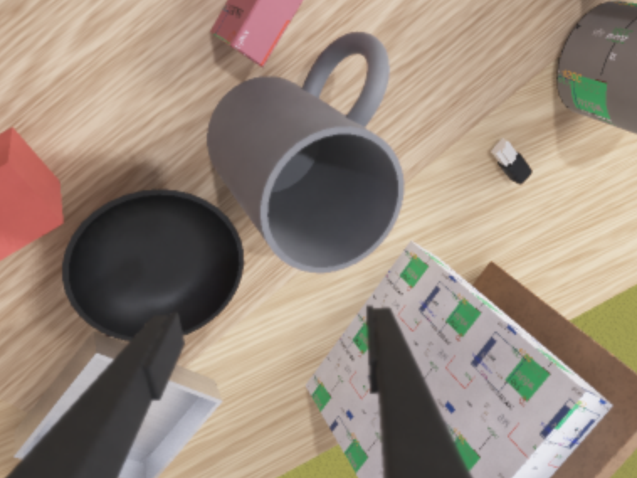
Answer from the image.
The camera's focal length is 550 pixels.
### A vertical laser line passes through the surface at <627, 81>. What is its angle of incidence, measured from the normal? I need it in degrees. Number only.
90

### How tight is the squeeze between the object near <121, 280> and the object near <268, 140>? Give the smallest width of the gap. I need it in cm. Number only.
1

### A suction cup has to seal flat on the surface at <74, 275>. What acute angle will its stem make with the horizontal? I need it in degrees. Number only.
34

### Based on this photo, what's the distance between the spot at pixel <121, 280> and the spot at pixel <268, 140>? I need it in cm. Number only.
14

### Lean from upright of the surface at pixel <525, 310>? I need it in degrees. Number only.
17

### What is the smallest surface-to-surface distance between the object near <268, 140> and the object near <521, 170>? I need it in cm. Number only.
13

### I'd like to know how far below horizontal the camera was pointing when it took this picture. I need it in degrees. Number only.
55

